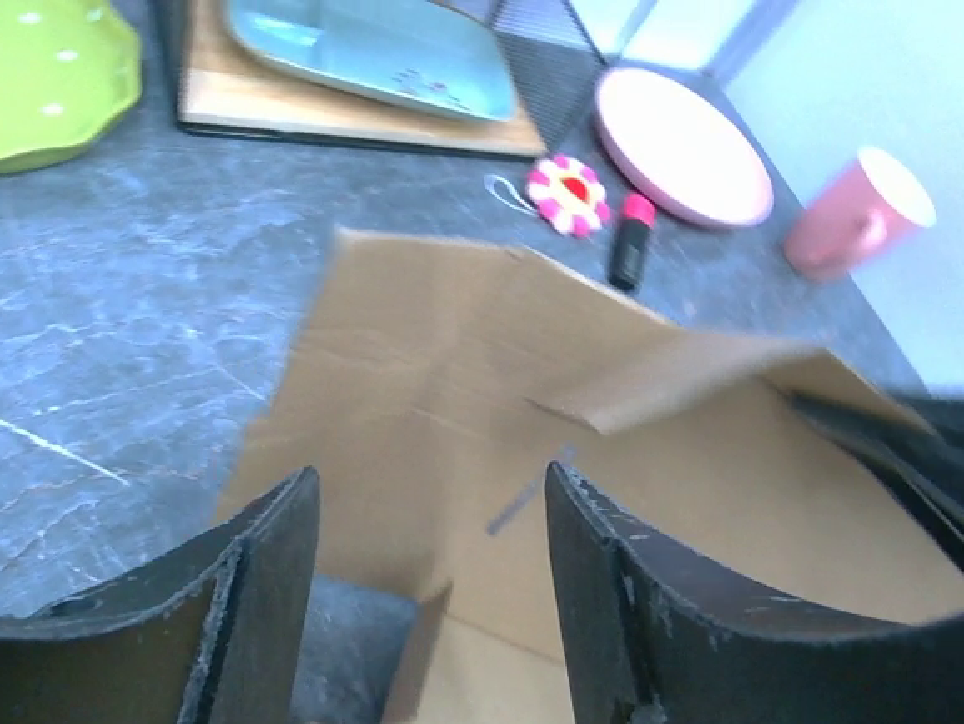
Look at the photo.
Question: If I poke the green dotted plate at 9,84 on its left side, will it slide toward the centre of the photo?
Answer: yes

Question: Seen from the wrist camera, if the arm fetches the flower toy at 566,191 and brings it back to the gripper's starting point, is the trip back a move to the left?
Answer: yes

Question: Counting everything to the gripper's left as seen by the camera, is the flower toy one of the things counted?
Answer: no

